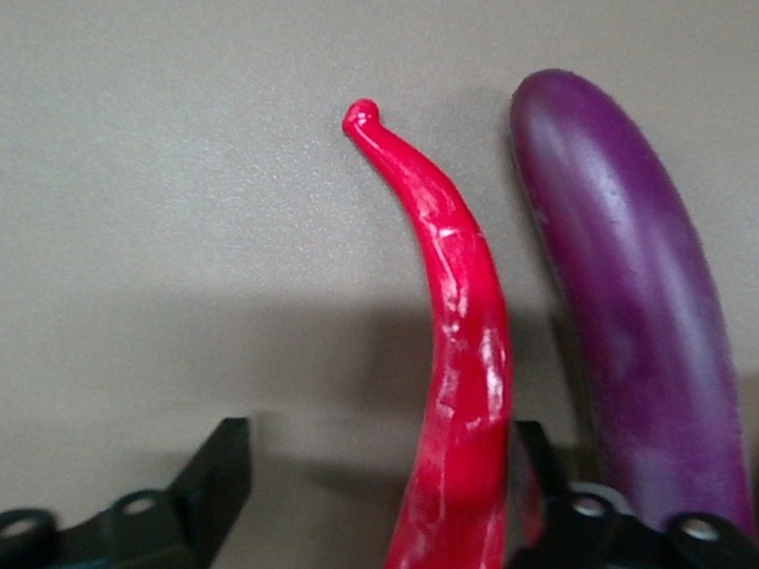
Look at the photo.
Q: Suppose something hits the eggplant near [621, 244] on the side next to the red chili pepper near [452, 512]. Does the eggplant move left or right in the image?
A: right
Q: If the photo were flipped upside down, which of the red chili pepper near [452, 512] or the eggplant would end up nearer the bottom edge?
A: the eggplant
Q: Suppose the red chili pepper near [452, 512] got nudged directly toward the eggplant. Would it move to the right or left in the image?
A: right
